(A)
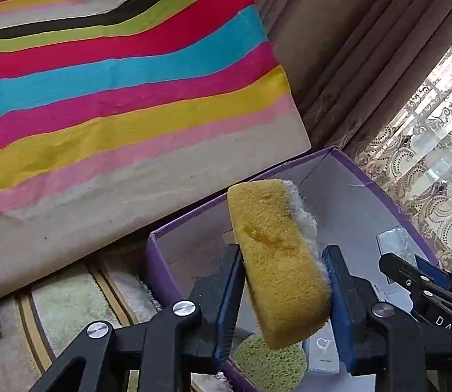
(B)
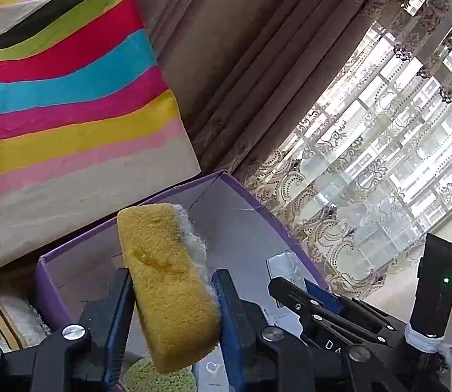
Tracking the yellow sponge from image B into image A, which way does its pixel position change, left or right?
right

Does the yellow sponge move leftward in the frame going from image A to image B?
yes

